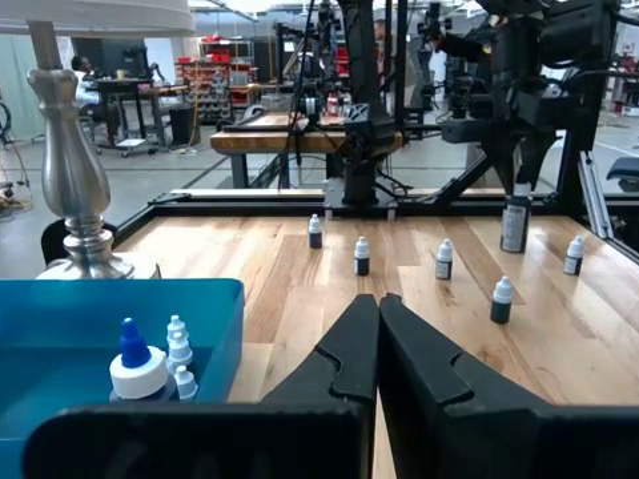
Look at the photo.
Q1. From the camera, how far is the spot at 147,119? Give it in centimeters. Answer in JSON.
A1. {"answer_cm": 527.5}

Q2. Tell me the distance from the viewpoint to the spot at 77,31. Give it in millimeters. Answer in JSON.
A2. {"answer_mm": 393}

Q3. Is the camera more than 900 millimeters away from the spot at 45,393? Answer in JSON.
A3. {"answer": false}

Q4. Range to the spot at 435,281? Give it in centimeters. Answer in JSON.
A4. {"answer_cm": 54.0}

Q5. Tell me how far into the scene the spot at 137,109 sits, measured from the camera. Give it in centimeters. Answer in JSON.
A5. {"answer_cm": 506.1}

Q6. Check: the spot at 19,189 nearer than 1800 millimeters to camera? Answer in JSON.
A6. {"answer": false}

